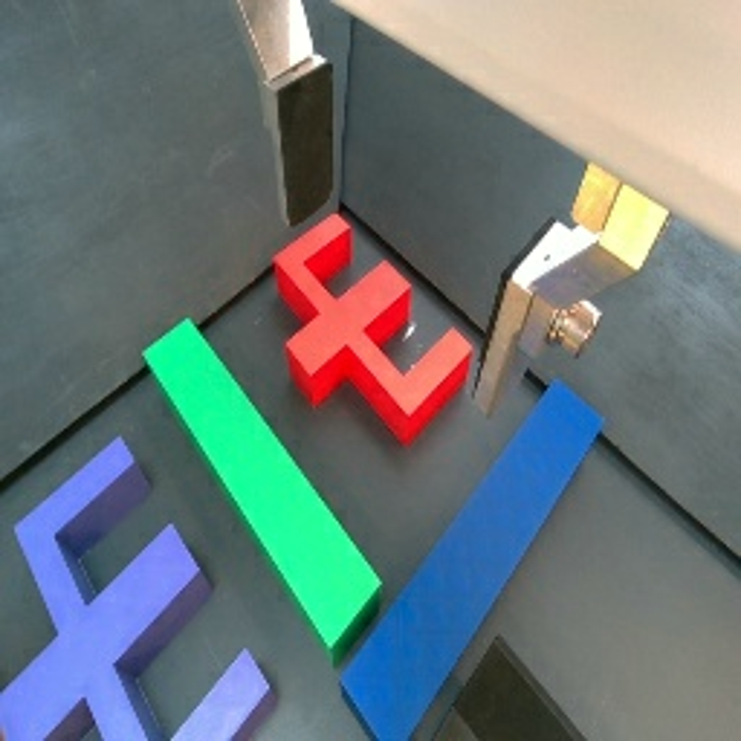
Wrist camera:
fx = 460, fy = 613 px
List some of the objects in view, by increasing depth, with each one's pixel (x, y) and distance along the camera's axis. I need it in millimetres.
1. blue rectangular block: [397, 672], 221 mm
2. purple E-shaped block: [88, 675], 225 mm
3. green rectangular block: [325, 571], 244 mm
4. red E-shaped block: [340, 340], 327 mm

